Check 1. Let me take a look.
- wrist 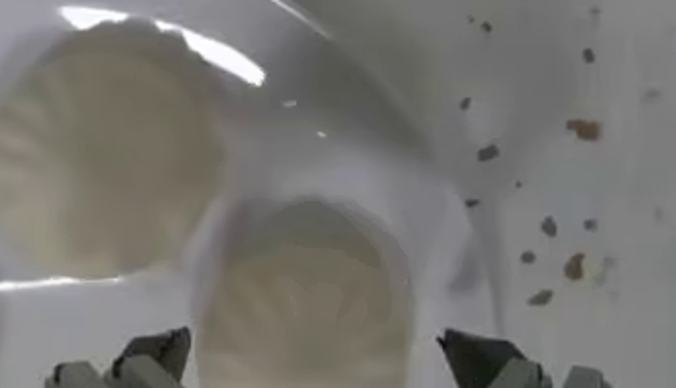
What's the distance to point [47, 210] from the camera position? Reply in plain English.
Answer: I'd say 22.4 cm.
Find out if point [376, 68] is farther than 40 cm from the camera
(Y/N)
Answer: N
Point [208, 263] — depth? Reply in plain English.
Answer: About 25.4 cm from the camera.
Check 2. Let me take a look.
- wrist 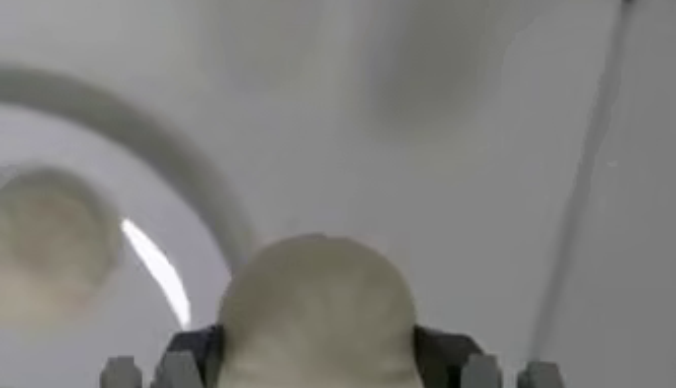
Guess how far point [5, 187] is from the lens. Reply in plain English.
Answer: 36.2 cm or so.
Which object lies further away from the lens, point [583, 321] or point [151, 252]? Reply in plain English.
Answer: Farther: point [583, 321]
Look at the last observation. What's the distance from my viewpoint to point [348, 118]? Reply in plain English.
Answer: Depth: 43.2 cm.
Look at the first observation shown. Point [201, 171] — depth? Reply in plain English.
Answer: 23.7 cm.
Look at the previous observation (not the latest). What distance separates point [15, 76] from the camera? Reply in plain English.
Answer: That's 23.1 cm.
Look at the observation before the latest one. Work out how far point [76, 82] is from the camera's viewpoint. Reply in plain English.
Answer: I'd estimate 22.7 cm.
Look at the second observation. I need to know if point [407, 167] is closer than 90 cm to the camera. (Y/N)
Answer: Y
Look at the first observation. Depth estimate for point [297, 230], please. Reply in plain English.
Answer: Close to 25.5 cm.
